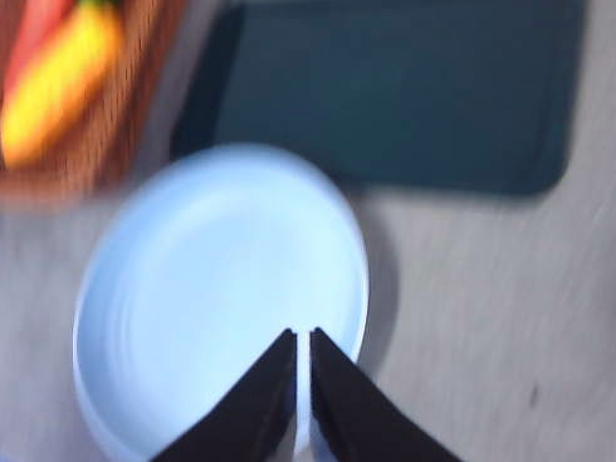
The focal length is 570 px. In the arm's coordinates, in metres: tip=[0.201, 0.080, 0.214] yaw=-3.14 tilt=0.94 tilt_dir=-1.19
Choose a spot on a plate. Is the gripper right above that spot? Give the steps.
Plate: at (218, 287)
Going straight down, the gripper lands at: (477, 437)
Offset right in the picture ~ -0.149 m
Offset up in the picture ~ 0.093 m
Picture right, in the arm's axes = (cos(yaw), sin(yaw)) = (cos(-3.14), sin(-3.14)) = (-1.000, -0.002)
Picture up, in the arm's axes = (-sin(yaw), cos(yaw)) = (0.002, -1.000)
Move = offset right * picture right + offset up * picture up = -0.149 * (-1.000, -0.002) + 0.093 * (0.002, -1.000) = (0.149, -0.093) m
New position = tip + move = (0.201, 0.080) + (0.149, -0.093) = (0.350, -0.013) m
Distance to move = sqrt(0.149**2 + (-0.093)**2) = 0.176 m
Lined up (within 0.02 m)? 0.176 >= 0.02, so no
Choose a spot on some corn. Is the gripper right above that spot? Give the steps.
Corn: at (59, 79)
Going straight down, the gripper lands at: (477, 437)
Offset right in the picture ~ -0.275 m
Offset up in the picture ~ 0.265 m
Picture right, in the arm's axes = (cos(yaw), sin(yaw)) = (cos(-3.14), sin(-3.14)) = (-1.000, -0.002)
Picture up, in the arm's axes = (-sin(yaw), cos(yaw)) = (0.002, -1.000)
Move = offset right * picture right + offset up * picture up = -0.275 * (-1.000, -0.002) + 0.265 * (0.002, -1.000) = (0.276, -0.264) m
New position = tip + move = (0.201, 0.080) + (0.276, -0.264) = (0.477, -0.184) m
Distance to move = sqrt(0.276**2 + (-0.264)**2) = 0.382 m
Lined up (within 0.02 m)? 0.382 >= 0.02, so no
